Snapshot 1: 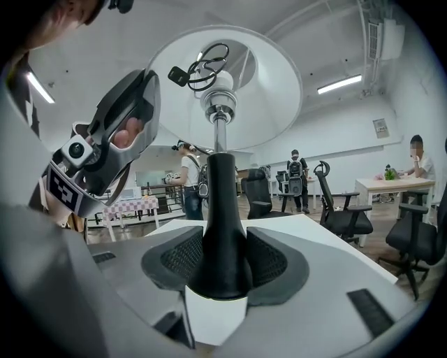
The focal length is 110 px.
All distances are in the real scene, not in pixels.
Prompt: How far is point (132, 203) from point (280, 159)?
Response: approximately 4.83 m

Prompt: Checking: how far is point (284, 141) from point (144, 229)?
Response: approximately 5.38 m

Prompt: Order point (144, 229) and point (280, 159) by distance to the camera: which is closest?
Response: point (144, 229)

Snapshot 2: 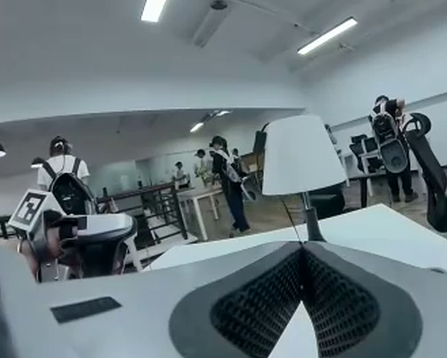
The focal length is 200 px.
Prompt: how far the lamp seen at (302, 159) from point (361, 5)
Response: approximately 3.67 m

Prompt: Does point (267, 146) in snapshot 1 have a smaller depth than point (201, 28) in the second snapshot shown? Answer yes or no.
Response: no

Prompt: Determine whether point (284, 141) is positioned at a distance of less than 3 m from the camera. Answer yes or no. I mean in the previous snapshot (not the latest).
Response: no

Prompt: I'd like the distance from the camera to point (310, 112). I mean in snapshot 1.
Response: approximately 2.79 m

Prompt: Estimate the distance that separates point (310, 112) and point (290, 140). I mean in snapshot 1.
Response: approximately 1.32 m

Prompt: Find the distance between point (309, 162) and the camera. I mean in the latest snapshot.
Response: approximately 0.41 m

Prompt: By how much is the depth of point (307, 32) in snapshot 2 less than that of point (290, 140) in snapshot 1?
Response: 0.60 m

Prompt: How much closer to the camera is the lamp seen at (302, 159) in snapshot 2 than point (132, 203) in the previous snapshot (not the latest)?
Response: 1.12 m

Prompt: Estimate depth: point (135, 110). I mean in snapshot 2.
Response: approximately 3.27 m

